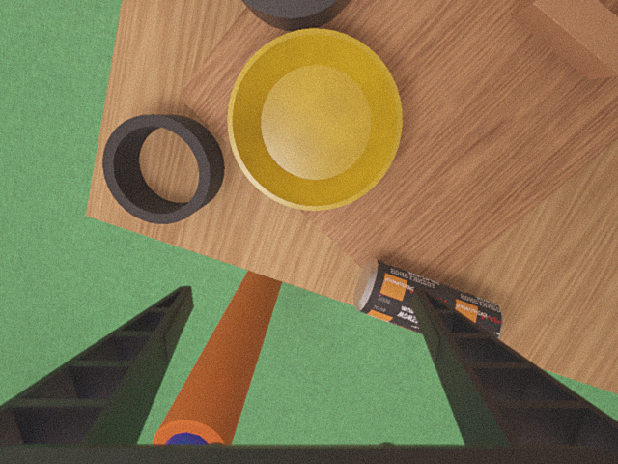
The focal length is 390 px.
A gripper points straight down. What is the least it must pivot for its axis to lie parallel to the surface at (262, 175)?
27 degrees.
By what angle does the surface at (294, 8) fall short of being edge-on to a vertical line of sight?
90 degrees.
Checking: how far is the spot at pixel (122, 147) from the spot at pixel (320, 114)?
17.9 cm.
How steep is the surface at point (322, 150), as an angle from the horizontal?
0 degrees.
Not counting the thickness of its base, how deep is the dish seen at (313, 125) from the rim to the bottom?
3.4 cm.
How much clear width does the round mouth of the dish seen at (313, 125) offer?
13.9 cm.
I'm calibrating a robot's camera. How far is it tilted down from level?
73 degrees.
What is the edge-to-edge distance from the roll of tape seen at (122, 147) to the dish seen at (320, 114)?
2.1 cm.
